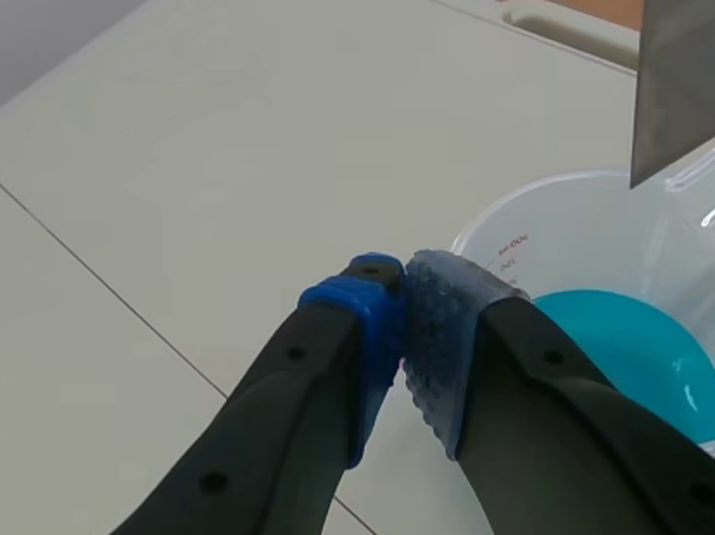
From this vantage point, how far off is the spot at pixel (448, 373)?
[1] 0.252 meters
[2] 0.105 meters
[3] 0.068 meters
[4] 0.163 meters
2

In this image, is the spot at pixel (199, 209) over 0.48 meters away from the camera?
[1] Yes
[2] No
2

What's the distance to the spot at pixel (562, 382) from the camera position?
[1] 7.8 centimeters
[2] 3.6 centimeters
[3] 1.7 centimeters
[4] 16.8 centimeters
1

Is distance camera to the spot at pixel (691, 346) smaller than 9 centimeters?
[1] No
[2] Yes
1

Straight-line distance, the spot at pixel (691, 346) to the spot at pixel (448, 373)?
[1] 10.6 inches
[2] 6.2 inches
2

